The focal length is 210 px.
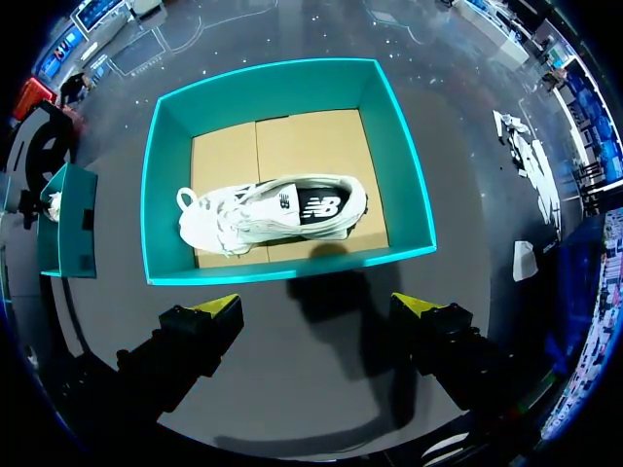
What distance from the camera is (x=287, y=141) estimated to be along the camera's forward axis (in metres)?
0.362

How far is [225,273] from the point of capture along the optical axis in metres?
0.228

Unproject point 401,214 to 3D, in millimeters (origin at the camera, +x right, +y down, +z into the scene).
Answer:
(126, -14, 286)

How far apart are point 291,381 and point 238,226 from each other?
316mm

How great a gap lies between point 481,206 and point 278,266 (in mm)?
466

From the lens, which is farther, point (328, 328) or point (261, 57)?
point (261, 57)

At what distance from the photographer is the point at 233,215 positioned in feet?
0.834

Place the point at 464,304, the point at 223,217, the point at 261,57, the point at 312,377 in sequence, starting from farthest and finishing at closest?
1. the point at 261,57
2. the point at 464,304
3. the point at 312,377
4. the point at 223,217

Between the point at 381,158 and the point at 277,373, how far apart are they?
1.431 ft

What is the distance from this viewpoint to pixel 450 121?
15.74 inches

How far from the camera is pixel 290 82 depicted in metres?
0.279

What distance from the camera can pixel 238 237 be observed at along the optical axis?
0.866ft

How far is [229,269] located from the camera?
0.898 ft

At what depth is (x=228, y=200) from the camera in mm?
270

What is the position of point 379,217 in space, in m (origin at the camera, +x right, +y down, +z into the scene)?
(0.111, -0.012, 0.354)

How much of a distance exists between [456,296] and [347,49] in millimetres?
678

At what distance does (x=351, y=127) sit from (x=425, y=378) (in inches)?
22.54

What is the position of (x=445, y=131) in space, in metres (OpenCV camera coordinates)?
(0.313, -0.223, 0.393)

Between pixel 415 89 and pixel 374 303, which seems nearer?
pixel 374 303

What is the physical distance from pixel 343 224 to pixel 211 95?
298 mm

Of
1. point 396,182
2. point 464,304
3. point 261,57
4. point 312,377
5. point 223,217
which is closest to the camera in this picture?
point 223,217

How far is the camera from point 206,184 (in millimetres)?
345
